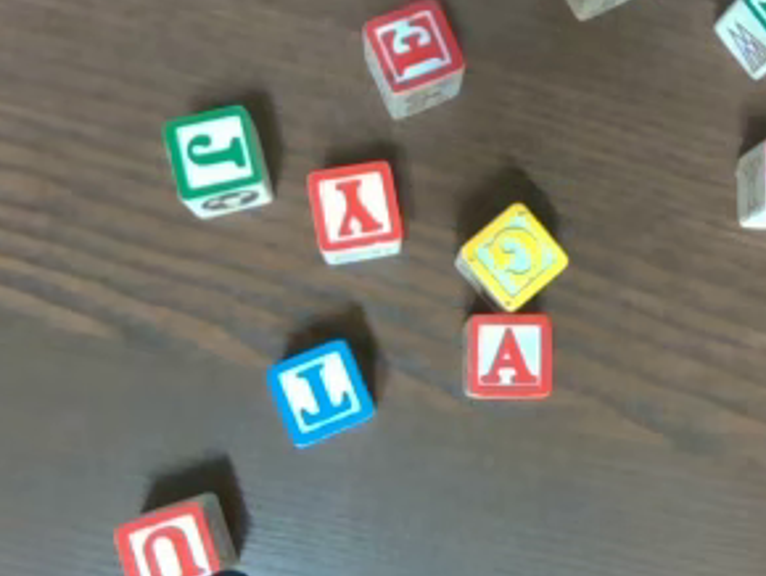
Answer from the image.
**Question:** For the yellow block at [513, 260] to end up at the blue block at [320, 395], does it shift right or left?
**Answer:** left

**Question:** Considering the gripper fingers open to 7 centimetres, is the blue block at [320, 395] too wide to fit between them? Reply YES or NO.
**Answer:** NO

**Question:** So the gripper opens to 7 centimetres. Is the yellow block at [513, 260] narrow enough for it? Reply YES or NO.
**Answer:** YES

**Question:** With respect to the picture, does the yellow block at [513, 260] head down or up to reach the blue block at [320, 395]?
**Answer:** down

